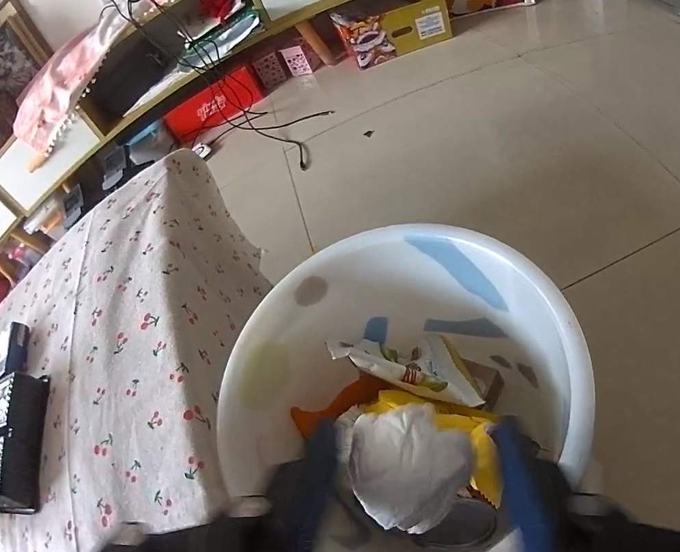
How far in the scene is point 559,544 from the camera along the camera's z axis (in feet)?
0.189

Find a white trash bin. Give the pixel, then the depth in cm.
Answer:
(565,358), 15.5 cm

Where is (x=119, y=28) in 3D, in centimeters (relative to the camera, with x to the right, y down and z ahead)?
(-58.2, -62.5, 82.1)

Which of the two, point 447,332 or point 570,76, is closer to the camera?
point 447,332

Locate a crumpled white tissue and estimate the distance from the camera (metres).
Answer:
(409, 463), 0.110 metres

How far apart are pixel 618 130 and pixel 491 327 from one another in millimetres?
604

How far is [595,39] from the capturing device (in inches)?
31.58

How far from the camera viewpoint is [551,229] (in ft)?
1.788

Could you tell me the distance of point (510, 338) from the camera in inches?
9.93

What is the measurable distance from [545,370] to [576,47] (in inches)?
38.08

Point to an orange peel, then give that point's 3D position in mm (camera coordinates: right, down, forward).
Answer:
(341, 401), at (0, 86, 283)

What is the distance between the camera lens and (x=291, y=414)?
252 millimetres

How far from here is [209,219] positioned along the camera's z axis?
1.399 feet

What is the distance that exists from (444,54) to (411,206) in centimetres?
54.7

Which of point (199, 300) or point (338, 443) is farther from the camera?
point (199, 300)

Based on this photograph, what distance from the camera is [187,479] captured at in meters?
0.186

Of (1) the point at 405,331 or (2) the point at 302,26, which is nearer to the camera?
(1) the point at 405,331

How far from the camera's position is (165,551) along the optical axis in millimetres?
67

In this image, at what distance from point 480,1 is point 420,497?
131.2 centimetres

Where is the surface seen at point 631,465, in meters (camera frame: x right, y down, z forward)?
(0.309, 0.202, 0.339)
